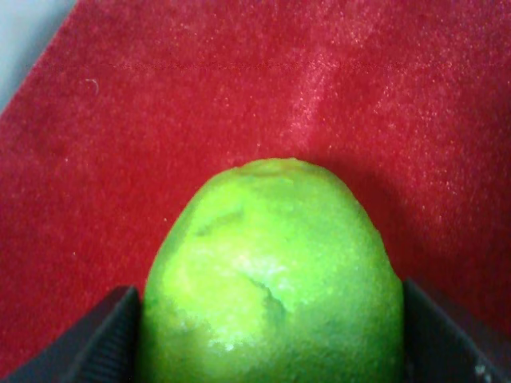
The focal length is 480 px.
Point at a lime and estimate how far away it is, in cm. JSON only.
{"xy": [271, 279], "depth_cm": 9.3}
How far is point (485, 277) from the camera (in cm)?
14.4
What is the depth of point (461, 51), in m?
0.163
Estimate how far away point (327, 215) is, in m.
0.102
